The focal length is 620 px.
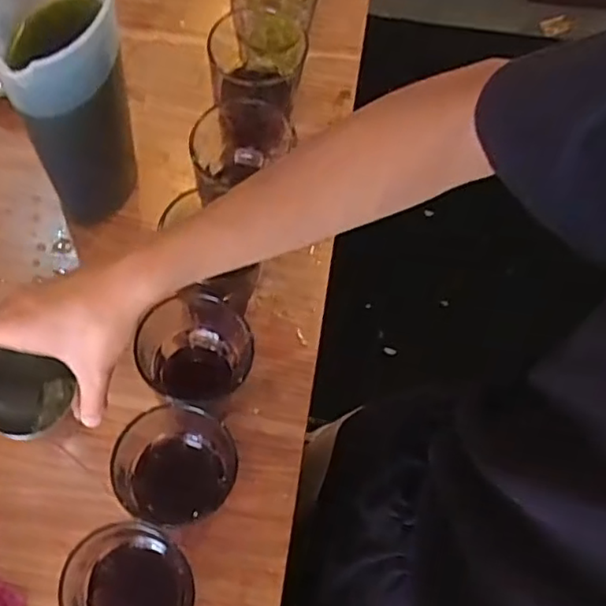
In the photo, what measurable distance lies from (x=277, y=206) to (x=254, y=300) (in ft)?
0.683

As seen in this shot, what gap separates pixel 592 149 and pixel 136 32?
592 mm

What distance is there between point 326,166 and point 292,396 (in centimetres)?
23.1

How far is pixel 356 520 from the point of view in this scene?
1.654 feet

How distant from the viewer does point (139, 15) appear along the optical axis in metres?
0.779

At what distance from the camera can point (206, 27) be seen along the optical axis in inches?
30.65

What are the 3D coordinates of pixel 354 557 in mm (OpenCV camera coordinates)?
(41, 207, 494)

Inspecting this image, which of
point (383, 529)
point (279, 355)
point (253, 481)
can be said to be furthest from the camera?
point (279, 355)

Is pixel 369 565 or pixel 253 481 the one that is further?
pixel 253 481

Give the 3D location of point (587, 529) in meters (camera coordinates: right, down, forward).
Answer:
(0.117, 0.097, 0.273)

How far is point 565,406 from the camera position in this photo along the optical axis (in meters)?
0.320

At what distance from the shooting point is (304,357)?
0.598 metres

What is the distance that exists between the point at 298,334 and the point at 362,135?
230 millimetres

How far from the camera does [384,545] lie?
473 millimetres

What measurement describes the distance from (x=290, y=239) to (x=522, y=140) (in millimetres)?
146

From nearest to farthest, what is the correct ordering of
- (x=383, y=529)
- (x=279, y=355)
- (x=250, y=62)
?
(x=383, y=529) → (x=279, y=355) → (x=250, y=62)

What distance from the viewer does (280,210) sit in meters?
0.424

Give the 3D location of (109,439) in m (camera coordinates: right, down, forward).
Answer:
(-0.179, 0.125, 0.543)

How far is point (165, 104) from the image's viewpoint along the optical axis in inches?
28.43

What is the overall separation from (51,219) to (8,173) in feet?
0.259

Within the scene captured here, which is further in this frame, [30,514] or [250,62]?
[250,62]

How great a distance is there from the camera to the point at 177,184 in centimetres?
68.0
